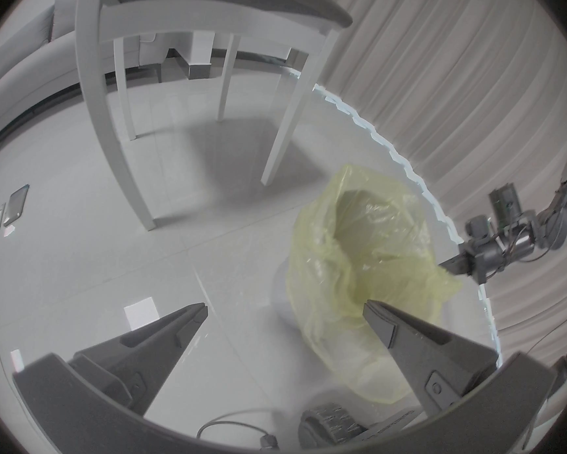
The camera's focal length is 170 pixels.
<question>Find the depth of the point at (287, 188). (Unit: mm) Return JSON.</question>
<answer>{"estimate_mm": 524}</answer>
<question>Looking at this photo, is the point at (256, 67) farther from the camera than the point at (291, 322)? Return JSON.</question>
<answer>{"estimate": true}</answer>
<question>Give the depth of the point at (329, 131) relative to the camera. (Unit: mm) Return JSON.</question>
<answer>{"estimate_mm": 869}</answer>
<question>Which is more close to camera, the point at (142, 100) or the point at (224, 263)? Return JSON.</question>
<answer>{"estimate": "point at (224, 263)"}</answer>
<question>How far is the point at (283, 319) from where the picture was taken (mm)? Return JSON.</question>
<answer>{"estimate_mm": 340}</answer>
